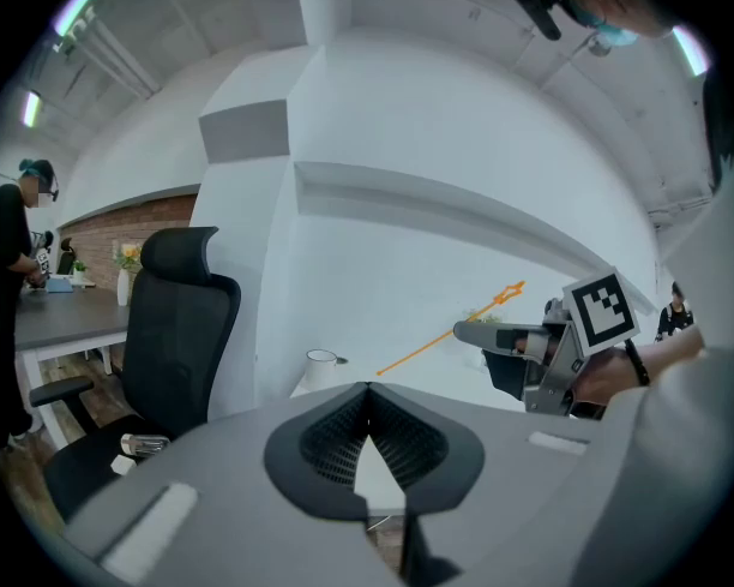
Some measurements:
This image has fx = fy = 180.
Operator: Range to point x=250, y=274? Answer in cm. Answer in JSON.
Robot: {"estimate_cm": 52.7}
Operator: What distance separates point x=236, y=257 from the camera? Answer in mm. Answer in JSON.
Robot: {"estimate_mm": 524}
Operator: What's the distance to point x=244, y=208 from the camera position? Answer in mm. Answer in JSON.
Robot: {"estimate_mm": 526}
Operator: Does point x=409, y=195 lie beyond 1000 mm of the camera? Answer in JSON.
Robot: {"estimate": false}
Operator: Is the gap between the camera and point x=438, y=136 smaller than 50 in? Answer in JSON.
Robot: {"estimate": true}
